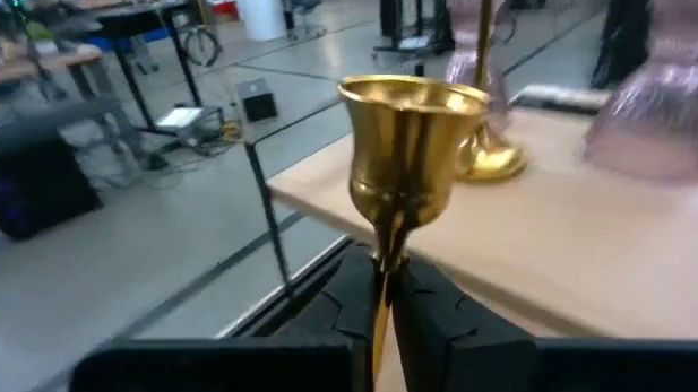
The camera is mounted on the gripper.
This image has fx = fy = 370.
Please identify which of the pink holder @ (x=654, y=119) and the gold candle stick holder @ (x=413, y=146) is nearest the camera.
the gold candle stick holder
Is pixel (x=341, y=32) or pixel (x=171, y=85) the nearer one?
pixel (x=171, y=85)
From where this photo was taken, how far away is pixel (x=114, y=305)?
roughly 1.56m
